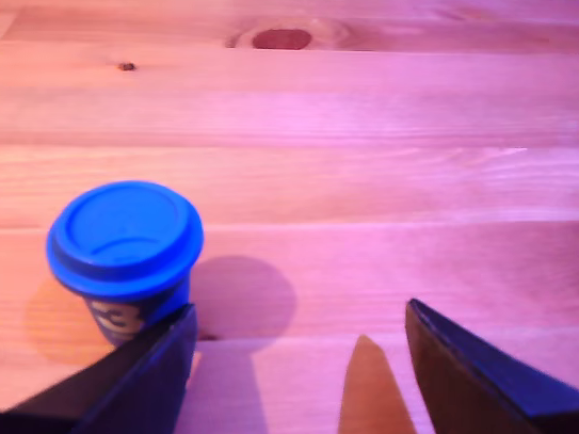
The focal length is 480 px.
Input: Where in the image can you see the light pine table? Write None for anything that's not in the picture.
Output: (382, 163)
